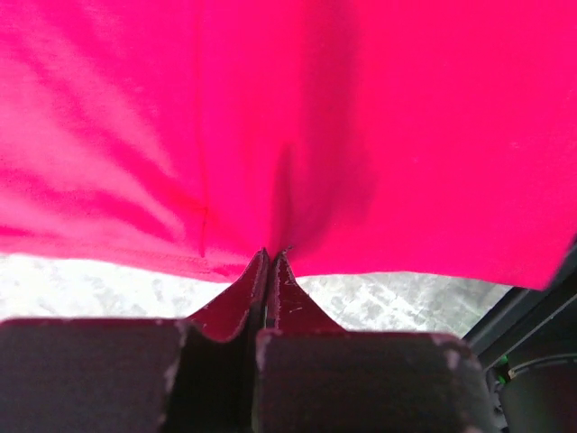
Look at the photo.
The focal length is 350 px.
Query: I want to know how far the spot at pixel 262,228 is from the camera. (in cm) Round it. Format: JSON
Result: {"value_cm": 16}
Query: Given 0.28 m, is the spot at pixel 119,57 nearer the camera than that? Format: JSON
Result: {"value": true}
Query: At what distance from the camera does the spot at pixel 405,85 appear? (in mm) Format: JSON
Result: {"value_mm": 123}
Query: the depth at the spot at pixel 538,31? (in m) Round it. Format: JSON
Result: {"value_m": 0.11}
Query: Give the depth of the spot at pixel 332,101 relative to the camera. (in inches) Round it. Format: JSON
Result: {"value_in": 5}
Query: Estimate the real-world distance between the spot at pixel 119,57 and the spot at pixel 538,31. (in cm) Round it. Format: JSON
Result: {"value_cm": 14}
